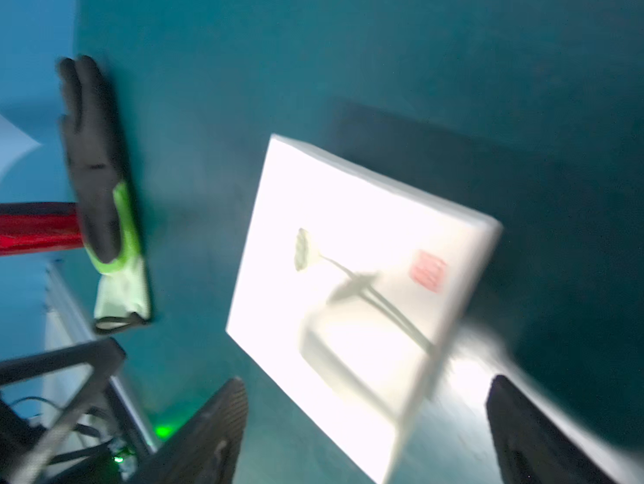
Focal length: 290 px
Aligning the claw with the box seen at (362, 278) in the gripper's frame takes 0.1 cm right and 3.3 cm up.
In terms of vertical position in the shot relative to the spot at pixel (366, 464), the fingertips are further up.
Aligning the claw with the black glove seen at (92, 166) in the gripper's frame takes 24.3 cm left and 2.3 cm up.
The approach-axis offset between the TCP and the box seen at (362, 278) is 1.9 cm.
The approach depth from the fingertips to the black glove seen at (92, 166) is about 19.7 cm.
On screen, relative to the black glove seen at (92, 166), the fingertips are lower.
